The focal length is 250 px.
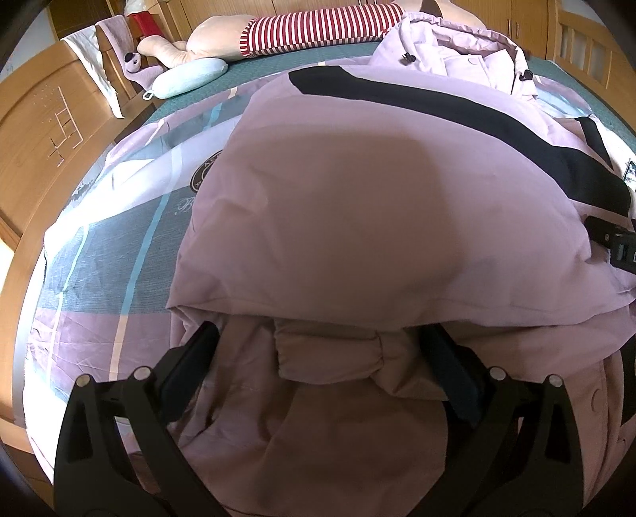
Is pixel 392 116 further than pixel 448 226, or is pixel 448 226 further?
pixel 392 116

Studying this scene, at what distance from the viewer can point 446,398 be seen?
8.0cm

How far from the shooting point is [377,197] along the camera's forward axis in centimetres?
8.3

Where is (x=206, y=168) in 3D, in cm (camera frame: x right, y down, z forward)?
(-13.5, -10.4, 26.0)

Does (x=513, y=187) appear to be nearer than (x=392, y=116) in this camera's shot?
Yes

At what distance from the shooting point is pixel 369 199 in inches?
3.26

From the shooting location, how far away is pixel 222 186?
10.1cm

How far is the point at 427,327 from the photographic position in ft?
0.306

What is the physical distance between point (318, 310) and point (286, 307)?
0.040 ft

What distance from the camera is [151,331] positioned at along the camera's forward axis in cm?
15.6

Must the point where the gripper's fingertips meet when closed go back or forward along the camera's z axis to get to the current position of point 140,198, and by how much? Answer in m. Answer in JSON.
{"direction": "forward", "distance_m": 0.135}

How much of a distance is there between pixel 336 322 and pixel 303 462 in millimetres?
59

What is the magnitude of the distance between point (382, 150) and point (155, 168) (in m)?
0.317

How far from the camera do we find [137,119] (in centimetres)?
54.9

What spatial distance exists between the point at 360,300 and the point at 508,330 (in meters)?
0.078

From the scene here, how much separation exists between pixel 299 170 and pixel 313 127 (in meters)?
0.027

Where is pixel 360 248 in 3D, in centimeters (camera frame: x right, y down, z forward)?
(1.4, -0.2, 8.1)

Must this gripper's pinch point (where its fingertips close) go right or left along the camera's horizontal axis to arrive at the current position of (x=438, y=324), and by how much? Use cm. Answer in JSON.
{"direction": "right", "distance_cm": 5.0}

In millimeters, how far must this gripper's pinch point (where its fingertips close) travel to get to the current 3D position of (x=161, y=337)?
126

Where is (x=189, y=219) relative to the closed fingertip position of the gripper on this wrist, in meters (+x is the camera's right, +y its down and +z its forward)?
(-0.128, -0.069, 0.085)

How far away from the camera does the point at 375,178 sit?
84 millimetres

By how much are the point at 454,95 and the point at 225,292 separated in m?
0.173

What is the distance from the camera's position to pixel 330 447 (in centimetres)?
7.2

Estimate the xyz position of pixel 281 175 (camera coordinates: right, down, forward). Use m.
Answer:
(-0.015, -0.031, 0.091)
